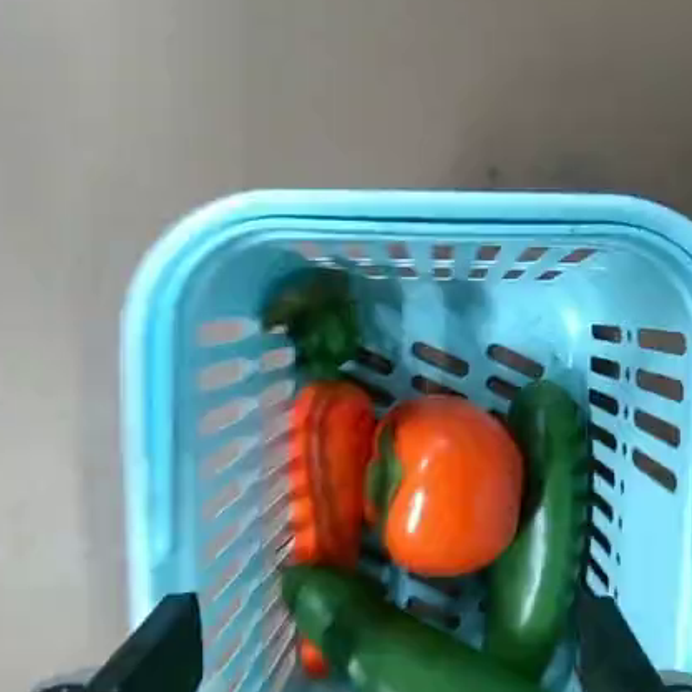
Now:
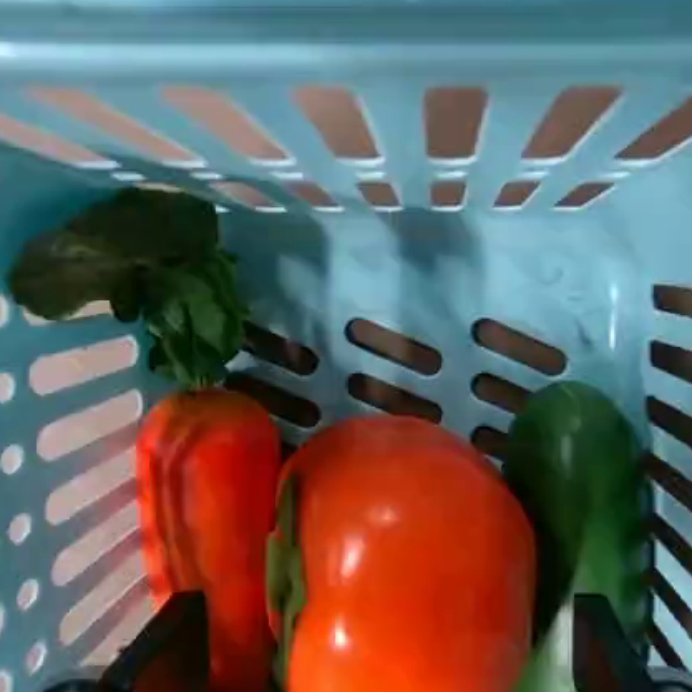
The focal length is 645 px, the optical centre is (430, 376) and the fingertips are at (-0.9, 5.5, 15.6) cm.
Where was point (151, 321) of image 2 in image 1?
[301, 339]
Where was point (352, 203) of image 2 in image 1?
[425, 276]
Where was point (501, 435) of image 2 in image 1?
[504, 414]
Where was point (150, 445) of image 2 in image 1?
[305, 408]
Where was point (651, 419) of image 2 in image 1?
[590, 401]
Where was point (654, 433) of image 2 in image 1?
[591, 409]
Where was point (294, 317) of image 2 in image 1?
[381, 341]
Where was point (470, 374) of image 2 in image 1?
[485, 377]
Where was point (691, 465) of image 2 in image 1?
[607, 421]
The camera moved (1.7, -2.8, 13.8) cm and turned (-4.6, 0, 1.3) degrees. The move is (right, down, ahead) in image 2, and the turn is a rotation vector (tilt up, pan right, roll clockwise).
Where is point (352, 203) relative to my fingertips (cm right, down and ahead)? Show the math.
Same point in image 1: (425, 276)
Lens distortion: small
With the camera's turn undone = (425, 276) rotated by (4.6, 0, -1.3) degrees = (422, 222)
Disparity in x = 422 - 352 = 70 px
Pixels from centre = 422 - 430 = -8 px
Depth = (focal length * move right - pixels from centre * move ahead) / disparity = (645 * 1.7 - (-8) * 13.8) / 70 = (1096.5 - (-110.4)) / 70 = 1206.9 / 70 = 17.2 cm
Right of the camera = (x - centre x) * depth / focal length = (352 - 430) * 17.2 / 645 = -2.1 cm
Down from the camera = (y - centre y) * depth / focal length = (203 - 376) * 17.2 / 645 = -4.6 cm
From the fingertips = (right, down, depth) - fingertips = (-2.1, -4.6, 17.2) - (-0.9, 5.5, 15.6) = (-1.2, -10.1, 1.6) cm
Would the fingertips close on that exact spot? no
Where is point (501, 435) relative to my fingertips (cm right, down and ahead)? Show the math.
Same point in image 1: (504, 414)
Lens distortion: small
With the camera's turn undone = (504, 414) rotated by (4.6, 0, -1.3) degrees = (504, 360)
Disparity in y = 360 - 435 = -75 px
Pixels from centre = 360 - 376 = -16 px
Depth = (focal length * move down - pixels from centre * move ahead) / disparity = (645 * (-2.8) - (-16) * 13.8) / (-75) = (-1806 - (-220.8)) / (-75) = -1585.2 / (-75) = 21.1 cm
Right of the camera = (x - centre x) * depth / focal length = (501 - 430) * 21.1 / 645 = 2.3 cm
Down from the camera = (y - centre y) * depth / focal length = (435 - 376) * 21.1 / 645 = 1.9 cm
From the fingertips = (right, down, depth) - fingertips = (2.3, 1.9, 21.1) - (-0.9, 5.5, 15.6) = (3.2, -3.6, 5.5) cm
Would the fingertips close on that exact spot? no
